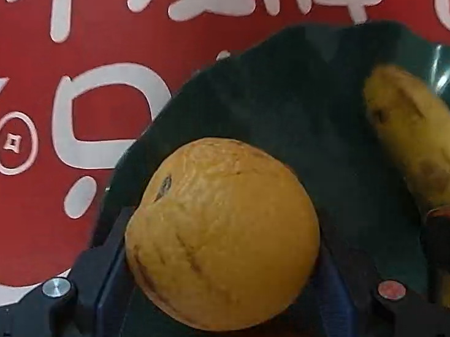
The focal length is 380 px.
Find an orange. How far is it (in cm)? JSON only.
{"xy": [221, 234], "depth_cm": 8.1}
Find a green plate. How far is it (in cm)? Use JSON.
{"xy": [282, 99], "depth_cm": 14.8}
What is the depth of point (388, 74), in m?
0.14
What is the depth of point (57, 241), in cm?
14.4
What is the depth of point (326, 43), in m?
0.15
